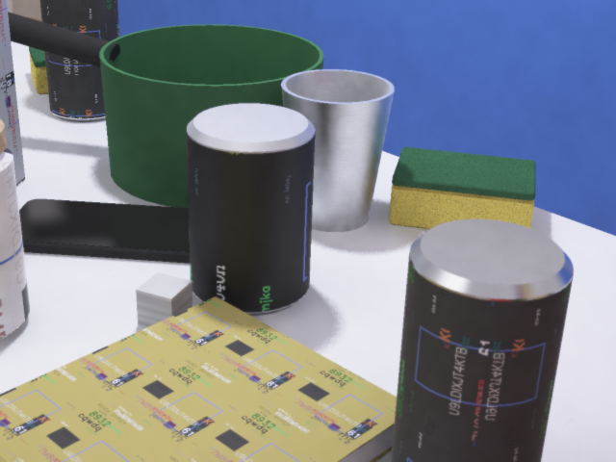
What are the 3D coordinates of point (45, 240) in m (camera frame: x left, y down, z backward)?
(0.173, 0.006, -0.635)

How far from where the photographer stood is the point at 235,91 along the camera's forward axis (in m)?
0.665

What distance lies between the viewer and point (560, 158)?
102.5 centimetres

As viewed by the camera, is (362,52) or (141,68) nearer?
(141,68)

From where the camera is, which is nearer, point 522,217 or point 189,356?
point 189,356

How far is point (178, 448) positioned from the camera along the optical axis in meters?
0.436

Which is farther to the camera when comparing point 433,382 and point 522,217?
point 522,217

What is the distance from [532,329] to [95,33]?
57.0 cm

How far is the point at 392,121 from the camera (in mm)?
1179

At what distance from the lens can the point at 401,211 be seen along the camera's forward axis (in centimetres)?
68.3

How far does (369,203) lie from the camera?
68.2cm

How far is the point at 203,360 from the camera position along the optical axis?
500mm

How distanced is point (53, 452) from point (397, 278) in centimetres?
26.5

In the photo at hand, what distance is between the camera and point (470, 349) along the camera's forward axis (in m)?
0.375

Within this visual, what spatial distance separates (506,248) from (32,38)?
0.494 meters

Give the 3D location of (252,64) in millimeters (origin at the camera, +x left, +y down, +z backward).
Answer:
(47, -141, -819)

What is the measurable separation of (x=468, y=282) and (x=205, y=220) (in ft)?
0.725
